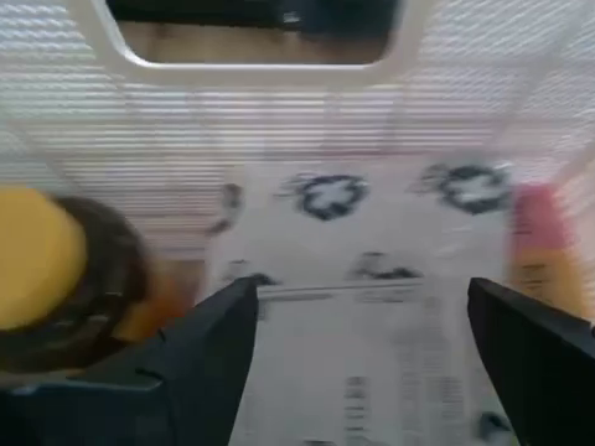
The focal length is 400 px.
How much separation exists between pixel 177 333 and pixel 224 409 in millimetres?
21

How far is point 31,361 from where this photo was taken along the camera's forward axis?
0.488ft

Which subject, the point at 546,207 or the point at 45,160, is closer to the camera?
the point at 45,160

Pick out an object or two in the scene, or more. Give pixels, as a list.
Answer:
- amber bottle (13,268)
- white printed packet (360,279)

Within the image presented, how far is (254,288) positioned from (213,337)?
0.026 meters

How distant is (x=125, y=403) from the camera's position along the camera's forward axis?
0.051 m

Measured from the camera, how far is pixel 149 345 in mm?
70

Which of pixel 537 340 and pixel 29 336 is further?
pixel 29 336

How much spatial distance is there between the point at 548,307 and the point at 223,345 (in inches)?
2.66

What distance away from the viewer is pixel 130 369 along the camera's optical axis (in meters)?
0.062

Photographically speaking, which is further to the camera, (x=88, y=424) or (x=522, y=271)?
(x=522, y=271)

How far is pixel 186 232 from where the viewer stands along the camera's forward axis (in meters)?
0.167

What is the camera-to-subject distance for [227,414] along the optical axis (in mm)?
85

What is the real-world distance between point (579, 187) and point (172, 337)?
0.547ft

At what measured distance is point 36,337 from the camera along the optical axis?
148 millimetres

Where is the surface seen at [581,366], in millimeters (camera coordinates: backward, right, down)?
(-61, 46, 23)

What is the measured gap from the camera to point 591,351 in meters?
0.061

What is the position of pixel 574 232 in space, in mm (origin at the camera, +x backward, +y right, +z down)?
(-159, 117, 4)
